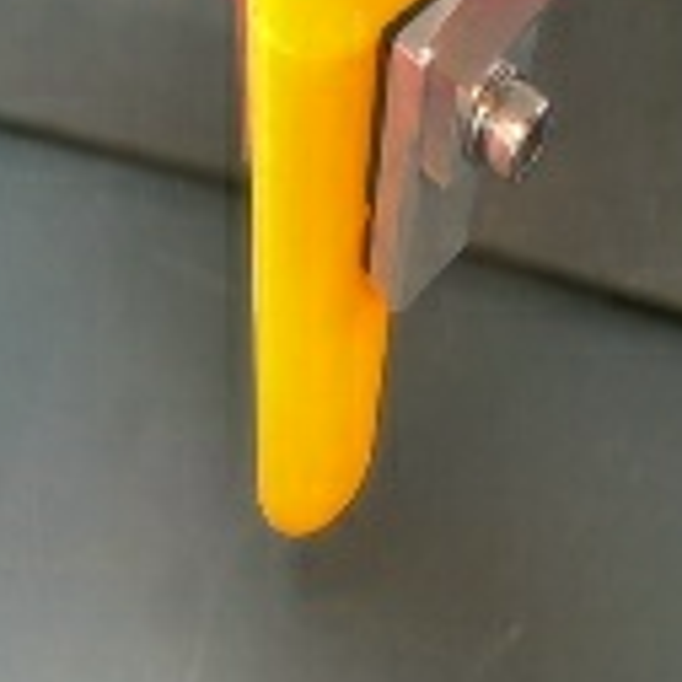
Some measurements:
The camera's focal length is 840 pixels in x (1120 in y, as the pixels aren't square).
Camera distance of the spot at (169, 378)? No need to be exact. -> roughly 244 mm
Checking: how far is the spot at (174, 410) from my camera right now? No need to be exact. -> roughly 239 mm
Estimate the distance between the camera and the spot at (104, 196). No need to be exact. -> roughly 276 mm
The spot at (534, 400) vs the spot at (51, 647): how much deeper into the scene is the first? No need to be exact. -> roughly 43 mm
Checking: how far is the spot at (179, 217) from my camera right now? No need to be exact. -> roughly 274 mm
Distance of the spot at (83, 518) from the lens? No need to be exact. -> roughly 222 mm
